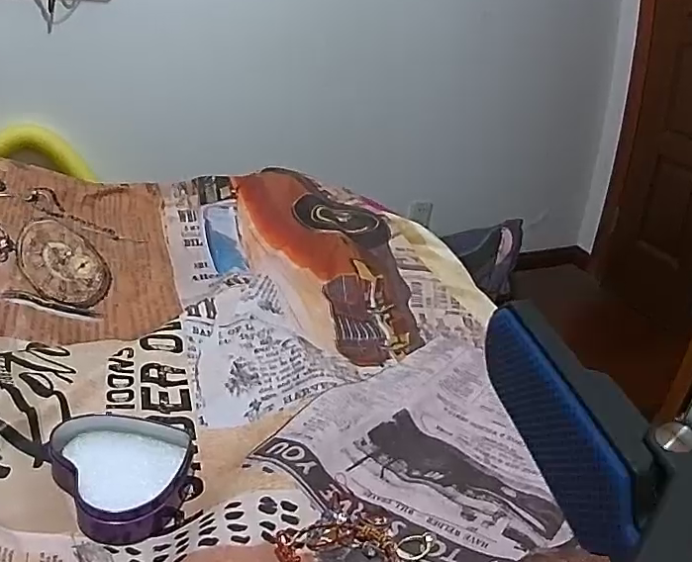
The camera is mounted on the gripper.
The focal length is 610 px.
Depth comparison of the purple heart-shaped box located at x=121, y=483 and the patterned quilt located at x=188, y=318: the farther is the patterned quilt.
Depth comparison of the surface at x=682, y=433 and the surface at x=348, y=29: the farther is the surface at x=348, y=29.
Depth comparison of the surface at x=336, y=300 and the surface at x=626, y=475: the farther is the surface at x=336, y=300.
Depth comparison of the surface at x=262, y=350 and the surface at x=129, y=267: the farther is the surface at x=129, y=267.
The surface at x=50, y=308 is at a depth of 65 cm.
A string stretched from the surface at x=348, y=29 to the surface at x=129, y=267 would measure 114 cm.
